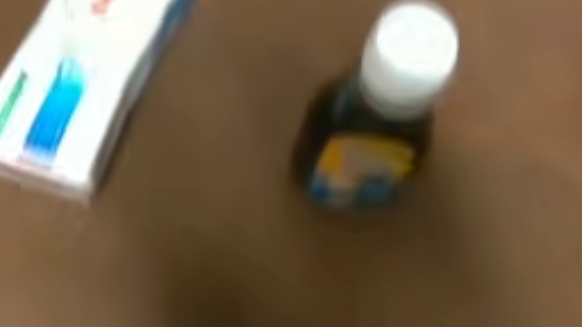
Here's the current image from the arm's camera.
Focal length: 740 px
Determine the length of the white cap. about 0.042m
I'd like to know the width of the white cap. about 0.030m
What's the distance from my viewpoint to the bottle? about 0.282m
